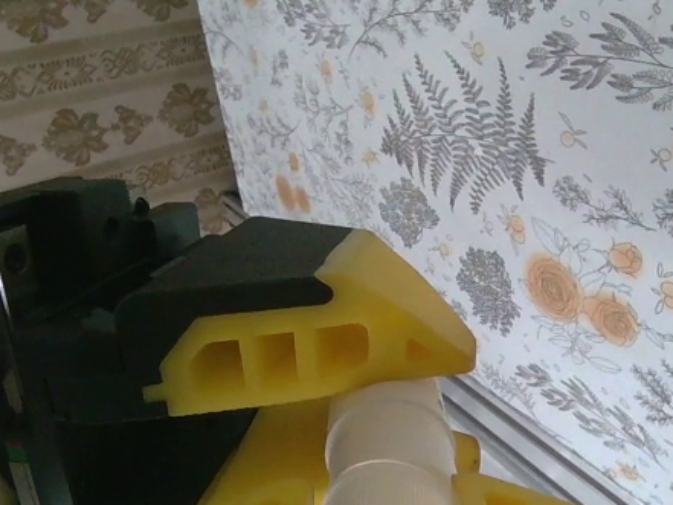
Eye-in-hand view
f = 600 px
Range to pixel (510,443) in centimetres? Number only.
43.3
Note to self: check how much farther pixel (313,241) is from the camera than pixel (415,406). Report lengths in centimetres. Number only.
2.3
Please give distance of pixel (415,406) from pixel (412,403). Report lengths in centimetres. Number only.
0.1
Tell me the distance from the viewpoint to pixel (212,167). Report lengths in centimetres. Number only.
82.1
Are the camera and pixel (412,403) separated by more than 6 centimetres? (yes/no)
Yes
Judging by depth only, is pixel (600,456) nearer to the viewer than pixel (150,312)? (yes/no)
No
